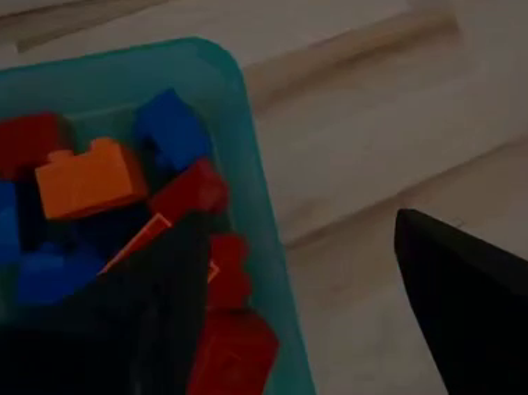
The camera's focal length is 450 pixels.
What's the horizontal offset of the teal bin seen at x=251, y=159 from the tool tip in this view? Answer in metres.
0.016 m to the left

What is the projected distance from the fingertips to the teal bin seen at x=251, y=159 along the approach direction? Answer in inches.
2.6 in

